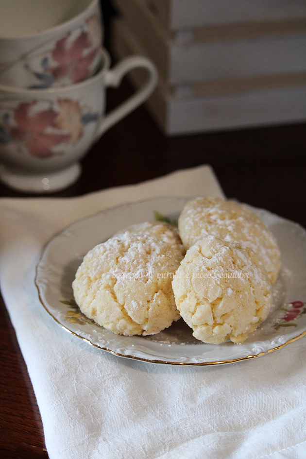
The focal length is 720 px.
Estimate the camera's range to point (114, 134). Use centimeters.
Looks like 55.8 cm.
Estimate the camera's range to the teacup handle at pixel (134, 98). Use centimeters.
Looks like 50.1 cm.
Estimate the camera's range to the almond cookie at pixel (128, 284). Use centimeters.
Looks like 35.6 cm.
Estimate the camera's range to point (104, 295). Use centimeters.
Looks like 35.7 cm.
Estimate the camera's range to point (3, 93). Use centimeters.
Looks like 42.8 cm.
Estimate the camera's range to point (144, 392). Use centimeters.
Looks like 34.8 cm.
